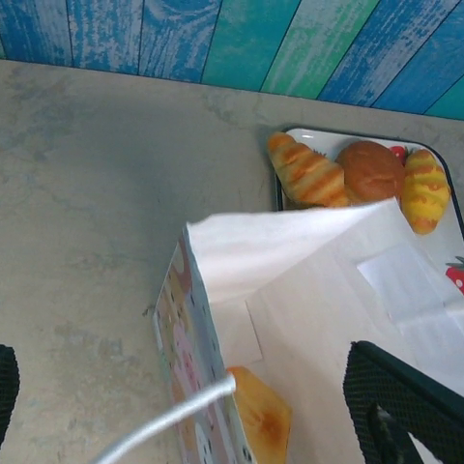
> What advance is still needed to bring the fingertips level with the bread at (310, 178) in centimetres? Use a full sentence.
Ignoring sideways offset, the bread at (310, 178) is ahead of the fingertips along the gripper's pointing direction by 37 centimeters.
> Tell me whether the bread at (310, 178) sits left of the fingers. Yes or no?
No
